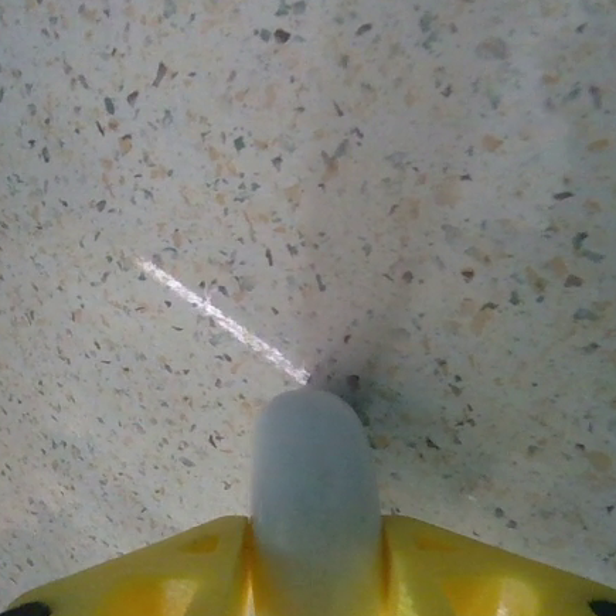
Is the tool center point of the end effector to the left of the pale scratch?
no

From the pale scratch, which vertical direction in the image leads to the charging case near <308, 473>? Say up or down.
down

